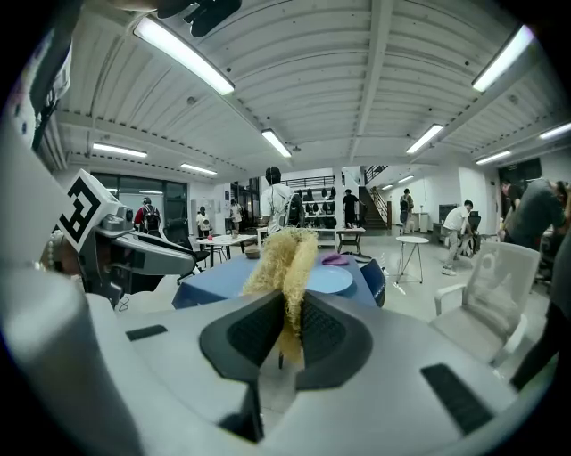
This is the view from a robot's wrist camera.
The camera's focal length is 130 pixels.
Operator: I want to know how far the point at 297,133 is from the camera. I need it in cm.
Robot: approx. 253 cm
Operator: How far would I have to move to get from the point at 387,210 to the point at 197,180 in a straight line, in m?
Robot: approx. 7.34 m
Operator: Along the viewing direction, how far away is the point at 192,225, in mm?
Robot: approx. 4459 mm
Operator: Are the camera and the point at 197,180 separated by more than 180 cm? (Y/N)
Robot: Y
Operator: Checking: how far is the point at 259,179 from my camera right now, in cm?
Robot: approx. 474 cm
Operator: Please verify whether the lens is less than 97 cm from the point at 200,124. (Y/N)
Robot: N
